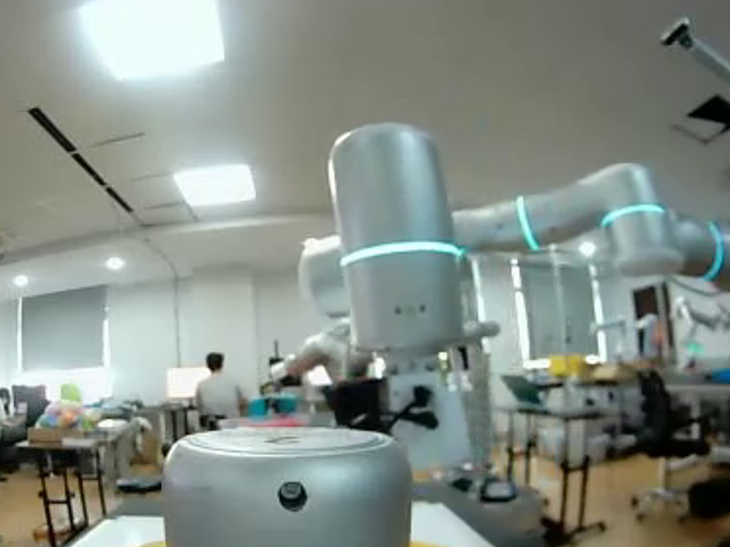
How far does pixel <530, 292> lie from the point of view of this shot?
About 481.6 cm from the camera.
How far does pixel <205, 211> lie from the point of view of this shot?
About 379.1 cm from the camera.
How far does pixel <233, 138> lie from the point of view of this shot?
About 272.9 cm from the camera.
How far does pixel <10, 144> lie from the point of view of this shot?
About 190.7 cm from the camera.
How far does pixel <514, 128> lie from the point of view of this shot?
About 287.1 cm from the camera.
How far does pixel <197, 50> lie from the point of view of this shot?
About 175.3 cm from the camera.
